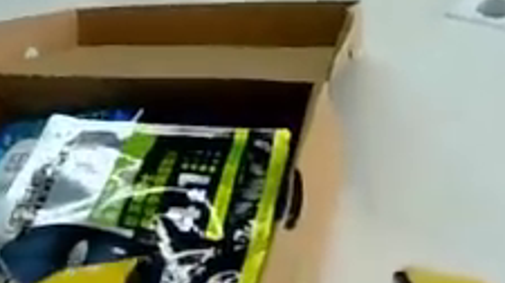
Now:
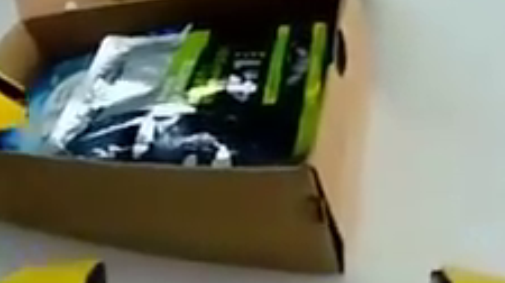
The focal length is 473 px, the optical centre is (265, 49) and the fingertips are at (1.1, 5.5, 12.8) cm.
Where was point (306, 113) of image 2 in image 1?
[251, 258]
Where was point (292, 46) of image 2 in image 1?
[248, 159]
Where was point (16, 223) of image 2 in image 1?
out of view
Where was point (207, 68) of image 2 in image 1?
[151, 177]
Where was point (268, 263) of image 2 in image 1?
out of view
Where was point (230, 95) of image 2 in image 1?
[171, 221]
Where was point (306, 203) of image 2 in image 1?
out of view
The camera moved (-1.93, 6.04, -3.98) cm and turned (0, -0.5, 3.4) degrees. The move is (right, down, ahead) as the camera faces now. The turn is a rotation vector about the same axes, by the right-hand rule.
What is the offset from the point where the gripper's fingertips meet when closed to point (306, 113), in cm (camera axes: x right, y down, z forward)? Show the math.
Same point in image 1: (251, 258)
Lens distortion: too large to triangulate
Estimated depth ≈ 23.4 cm
Right of the camera = (x − centre x) × depth ÷ focal length = (306 − 265) × 23.4 ÷ 473 = 2.0 cm
Down from the camera = (y − centre y) × depth ÷ focal length = (113 − 49) × 23.4 ÷ 473 = 3.2 cm
Offset = (right, down, depth) − fingertips = (2.0, 3.2, 23.4) − (1.1, 5.5, 12.8) = (0.9, -2.3, 10.6) cm
Would closing now pinch that exact spot? no
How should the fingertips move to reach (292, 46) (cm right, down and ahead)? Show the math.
Same point in image 1: (248, 159)
Lens distortion: small
With the camera's turn undone = (248, 159) rotated by (0, 0.5, -3.4) degrees = (259, 160)
Disparity in y = 160 − 46 = 114 px
Pixels from centre = 160 − 49 = 111 px
Depth = (focal length × move down − pixels from centre × move ahead) ÷ disparity = (473 × 6.04 − 111 × (-3.98)) ÷ 114 = (2856.92 − (-441.78)) ÷ 114 = 3298.7 ÷ 114 = 28.9 cm
Right of the camera = (x − centre x) × depth ÷ focal length = (292 − 265) × 28.9 ÷ 473 = 1.6 cm
Down from the camera = (y − centre y) × depth ÷ focal length = (46 − 49) × 28.9 ÷ 473 = -0.2 cm
Offset = (right, down, depth) − fingertips = (1.6, -0.2, 28.9) − (1.1, 5.5, 12.8) = (0.5, -5.7, 16.1) cm
Would closing now pinch that exact spot? no
